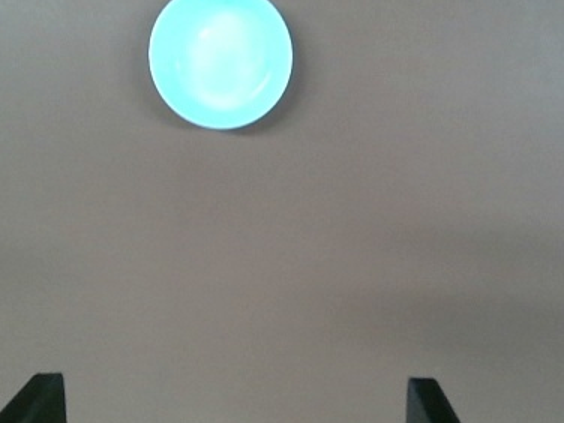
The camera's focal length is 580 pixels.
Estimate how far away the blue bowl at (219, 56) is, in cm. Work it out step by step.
Physical size: about 12.2 cm
Edge pixels: (147, 55), (293, 55)
Apparent size = 293 - 147 = 146 px
Depth = focal length * physical size / apparent size = 580 * 12.2 / 146 = 48.5 cm
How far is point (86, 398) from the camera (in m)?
0.568
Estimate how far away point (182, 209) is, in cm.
54.1
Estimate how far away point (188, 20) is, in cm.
49.4
